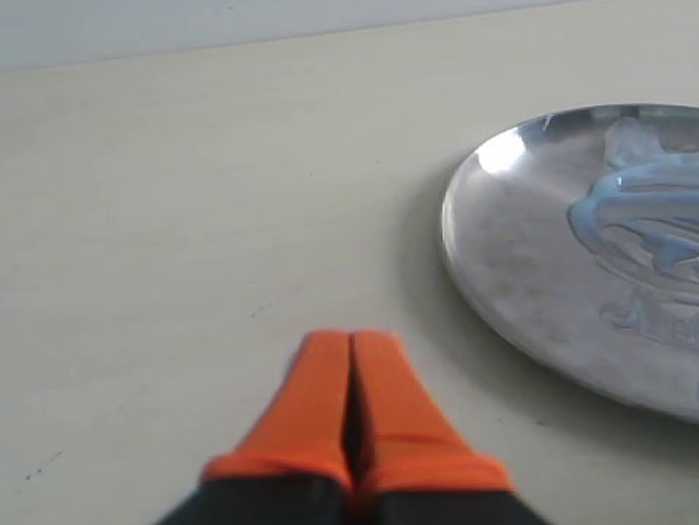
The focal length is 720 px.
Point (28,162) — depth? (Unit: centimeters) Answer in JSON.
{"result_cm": 49.9}
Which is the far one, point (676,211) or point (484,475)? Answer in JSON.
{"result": "point (676,211)"}
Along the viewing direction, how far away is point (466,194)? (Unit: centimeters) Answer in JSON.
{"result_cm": 42.3}
